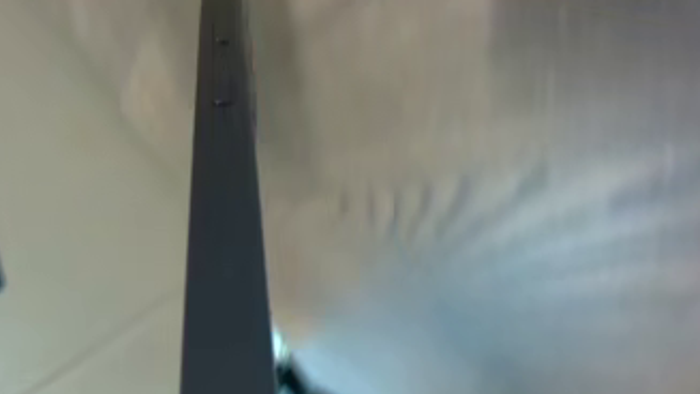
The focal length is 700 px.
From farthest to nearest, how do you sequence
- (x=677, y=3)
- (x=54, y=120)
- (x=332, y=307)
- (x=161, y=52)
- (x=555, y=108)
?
1. (x=54, y=120)
2. (x=332, y=307)
3. (x=161, y=52)
4. (x=555, y=108)
5. (x=677, y=3)

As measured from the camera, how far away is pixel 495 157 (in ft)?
0.90

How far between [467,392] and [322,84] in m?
0.22

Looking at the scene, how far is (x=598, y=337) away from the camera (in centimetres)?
28.9

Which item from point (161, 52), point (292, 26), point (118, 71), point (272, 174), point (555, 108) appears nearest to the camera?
point (555, 108)

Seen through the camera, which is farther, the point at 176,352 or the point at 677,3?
the point at 176,352

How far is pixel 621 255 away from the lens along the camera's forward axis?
248 mm

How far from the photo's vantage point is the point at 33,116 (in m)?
0.78

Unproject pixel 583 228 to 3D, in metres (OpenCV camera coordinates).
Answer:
(0.080, 0.012, 0.257)

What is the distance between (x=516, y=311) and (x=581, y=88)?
0.14 m

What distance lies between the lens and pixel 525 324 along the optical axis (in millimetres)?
331

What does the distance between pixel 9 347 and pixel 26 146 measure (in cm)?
23.7

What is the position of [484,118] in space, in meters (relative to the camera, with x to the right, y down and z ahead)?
(0.047, -0.028, 0.265)

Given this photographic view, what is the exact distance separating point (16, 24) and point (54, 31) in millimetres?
44

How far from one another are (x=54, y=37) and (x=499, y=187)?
682 millimetres

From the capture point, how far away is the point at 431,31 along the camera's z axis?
0.851 feet

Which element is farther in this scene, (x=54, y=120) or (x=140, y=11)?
(x=54, y=120)

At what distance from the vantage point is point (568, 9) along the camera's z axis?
0.678ft

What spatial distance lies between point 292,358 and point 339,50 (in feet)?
2.00

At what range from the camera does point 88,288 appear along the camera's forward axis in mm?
792

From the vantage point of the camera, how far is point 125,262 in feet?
2.66

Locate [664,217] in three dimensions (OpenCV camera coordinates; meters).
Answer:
(0.093, 0.007, 0.224)

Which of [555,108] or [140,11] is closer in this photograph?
[555,108]
